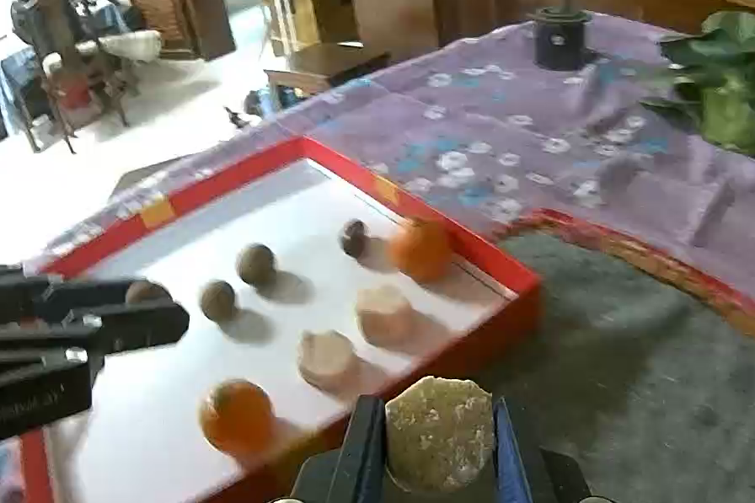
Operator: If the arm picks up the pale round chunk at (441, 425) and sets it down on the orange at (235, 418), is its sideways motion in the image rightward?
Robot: no
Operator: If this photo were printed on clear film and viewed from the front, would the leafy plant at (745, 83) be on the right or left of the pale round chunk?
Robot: right
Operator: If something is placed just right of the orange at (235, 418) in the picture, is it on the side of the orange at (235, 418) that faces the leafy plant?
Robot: yes
